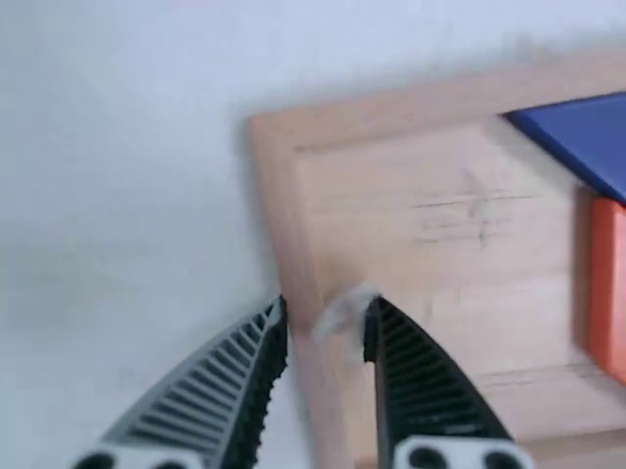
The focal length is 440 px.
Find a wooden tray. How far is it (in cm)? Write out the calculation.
Location: (409, 191)
Endpoints: (277, 260), (586, 259)
Apparent span = √((586 − 277)² + (260 − 259)²) = 309 px
Actual span ≈ 8.2 cm
Depth = focal length × actual span / apparent span = 440 × 8.2 / 309 = 11.7 cm
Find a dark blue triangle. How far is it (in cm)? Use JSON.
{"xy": [583, 131], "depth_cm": 10.3}
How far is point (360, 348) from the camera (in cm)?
12.7
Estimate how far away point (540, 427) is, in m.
0.134
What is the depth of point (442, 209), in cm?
11.3
